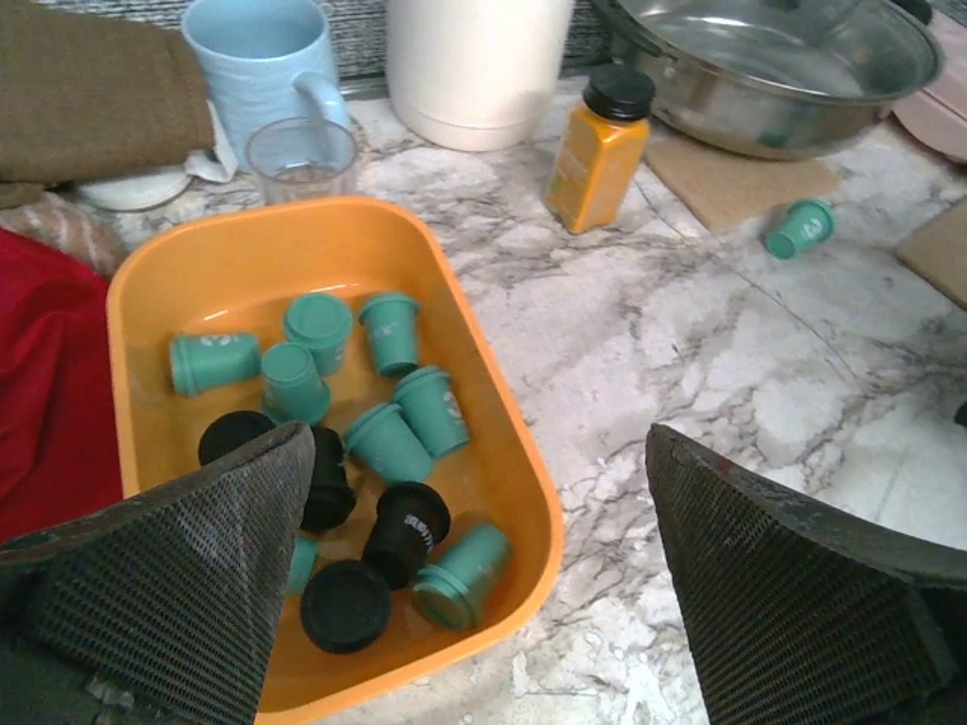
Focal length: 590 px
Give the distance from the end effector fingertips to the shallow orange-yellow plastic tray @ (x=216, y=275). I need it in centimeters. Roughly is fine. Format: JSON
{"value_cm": 24}
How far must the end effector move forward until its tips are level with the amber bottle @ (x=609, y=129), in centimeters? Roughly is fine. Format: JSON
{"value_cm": 26}
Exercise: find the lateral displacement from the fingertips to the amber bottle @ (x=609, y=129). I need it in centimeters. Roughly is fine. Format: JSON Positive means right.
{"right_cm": 8}
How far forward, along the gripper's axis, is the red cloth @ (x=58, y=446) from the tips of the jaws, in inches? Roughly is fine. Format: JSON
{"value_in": 3}
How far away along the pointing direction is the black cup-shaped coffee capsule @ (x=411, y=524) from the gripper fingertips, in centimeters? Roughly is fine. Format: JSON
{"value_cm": 3}
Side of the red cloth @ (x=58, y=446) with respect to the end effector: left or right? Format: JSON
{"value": "left"}
